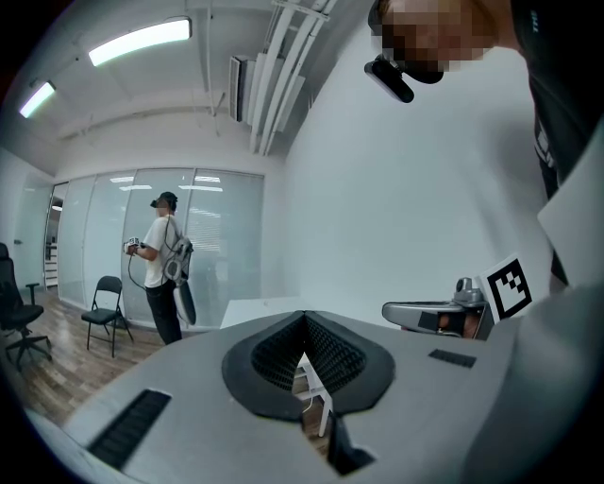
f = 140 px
The spot at pixel (311, 287) is at a depth of 107.8 centimeters.
The distance between the lens and the spot at pixel (430, 208) is 34.3 centimeters.
The camera sees the white table at (246, 306) at a depth of 93.4 centimeters.
The distance from the camera to the spot at pixel (310, 183) is 117.6 centimeters.
Relative to the camera, the spot at pixel (307, 224) sits at a depth of 122.8 centimeters.
